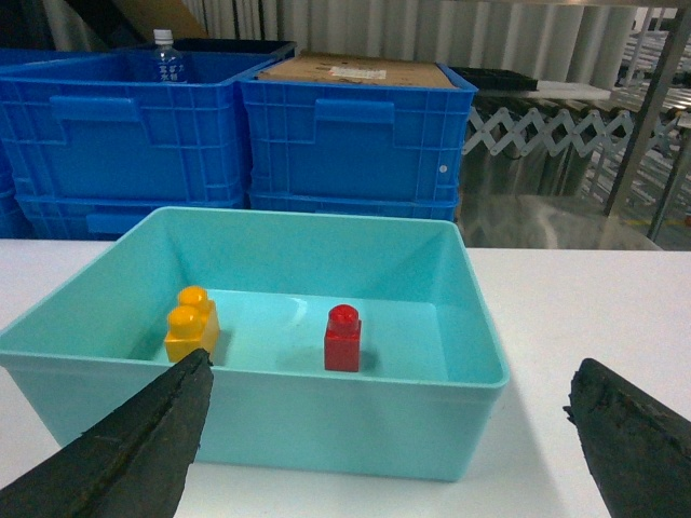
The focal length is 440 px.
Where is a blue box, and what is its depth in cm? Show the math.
Pixel: (324, 414)
Edge pixels: (20, 317), (504, 356)
Apparent size = √((504 − 20)² + (356 − 317)²) = 486 px
Actual size ≈ 30.8 cm
Depth = focal length × actual size / apparent size = 440 × 30.8 / 486 = 27.9 cm
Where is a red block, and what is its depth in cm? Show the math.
Pixel: (341, 337)
Edge pixels: (324, 338), (360, 338)
Apparent size = 360 − 324 = 36 px
Actual size ≈ 3.0 cm
Depth = focal length × actual size / apparent size = 440 × 3.0 / 36 = 36.7 cm
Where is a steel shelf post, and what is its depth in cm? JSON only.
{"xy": [645, 118], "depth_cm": 98.2}
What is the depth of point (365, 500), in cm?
28.2
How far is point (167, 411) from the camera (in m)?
0.08
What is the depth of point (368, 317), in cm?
45.4
